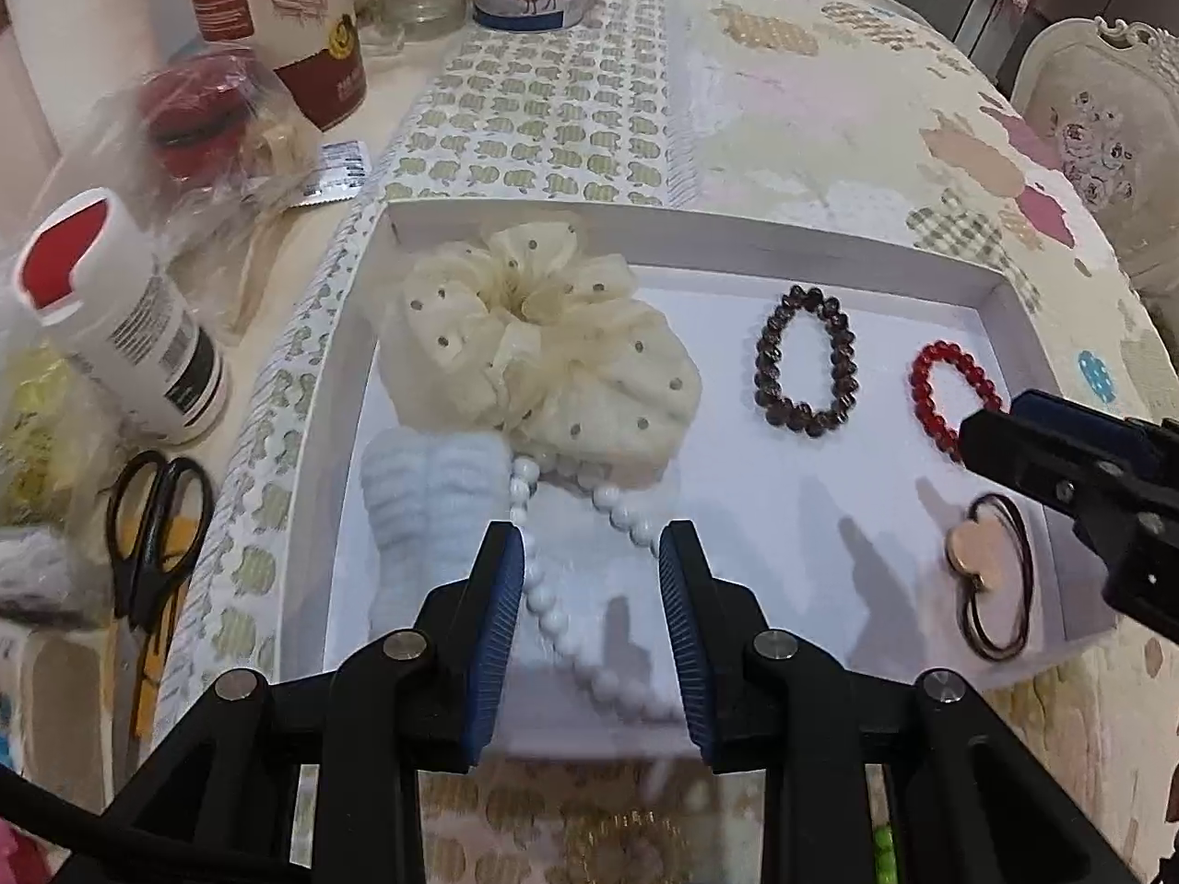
Which way across the photo must the white tray @ 831,529 be dragged so that it reaches the cream scrunchie? Answer right or left.
=> Left
Is the cream scrunchie narrower than 4 cm or not?
=> No
